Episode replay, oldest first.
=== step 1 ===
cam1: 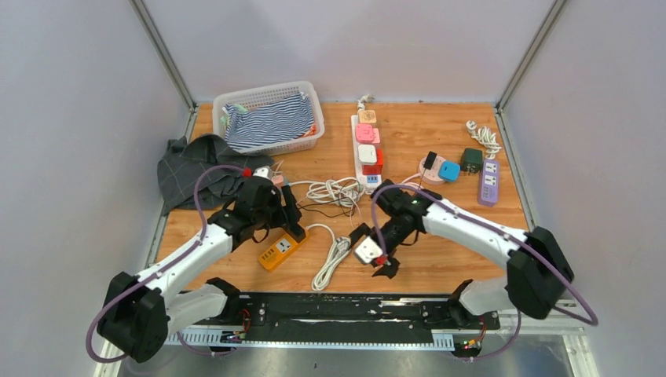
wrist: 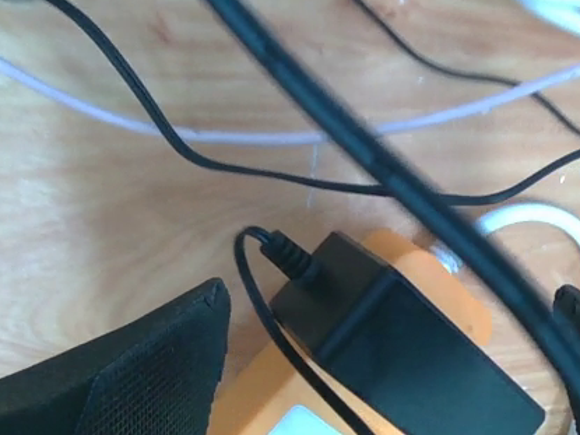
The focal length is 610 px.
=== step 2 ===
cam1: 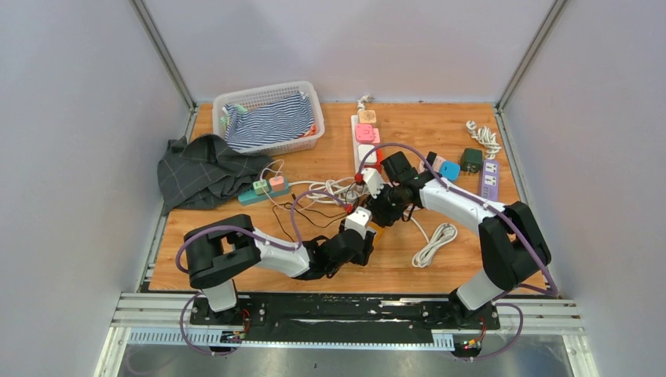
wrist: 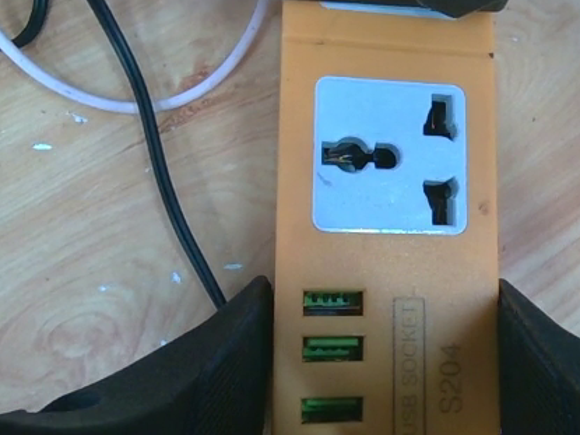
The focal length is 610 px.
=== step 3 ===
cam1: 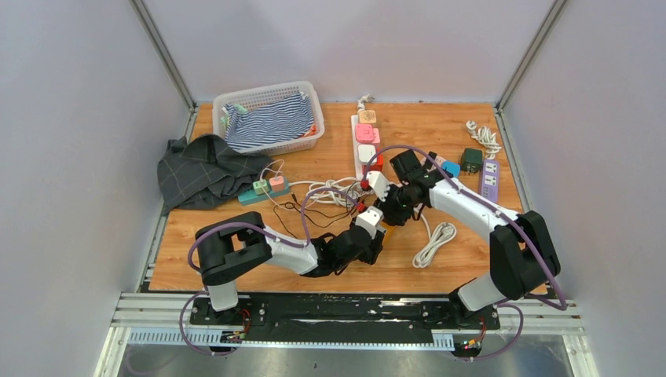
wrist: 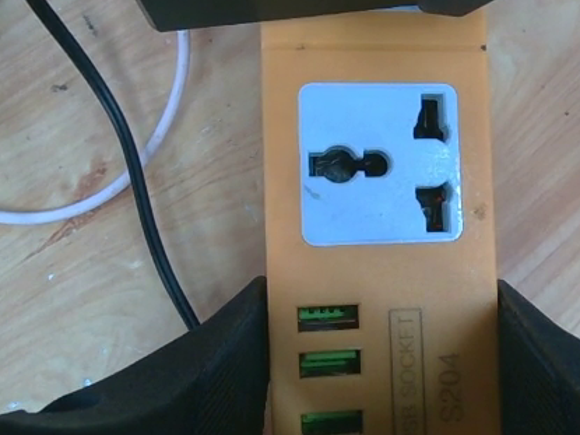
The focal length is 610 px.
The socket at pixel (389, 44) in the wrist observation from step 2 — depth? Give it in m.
0.130
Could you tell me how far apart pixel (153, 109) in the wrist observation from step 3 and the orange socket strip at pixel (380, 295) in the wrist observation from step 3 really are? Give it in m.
0.081
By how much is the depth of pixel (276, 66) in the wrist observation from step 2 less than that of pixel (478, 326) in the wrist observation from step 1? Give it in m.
0.035
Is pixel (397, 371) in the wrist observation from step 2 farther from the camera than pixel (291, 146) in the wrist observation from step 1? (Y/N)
N.
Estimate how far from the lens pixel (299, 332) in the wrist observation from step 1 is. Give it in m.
0.154
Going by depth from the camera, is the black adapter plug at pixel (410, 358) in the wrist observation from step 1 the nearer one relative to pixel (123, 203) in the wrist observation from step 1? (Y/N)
Y.
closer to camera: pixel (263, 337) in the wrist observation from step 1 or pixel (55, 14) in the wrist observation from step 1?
pixel (55, 14) in the wrist observation from step 1
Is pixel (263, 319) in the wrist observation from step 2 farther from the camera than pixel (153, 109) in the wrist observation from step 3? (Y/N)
N.
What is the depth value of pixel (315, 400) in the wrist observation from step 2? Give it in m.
0.124
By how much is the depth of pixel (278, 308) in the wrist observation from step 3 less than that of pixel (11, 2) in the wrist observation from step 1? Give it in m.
0.059
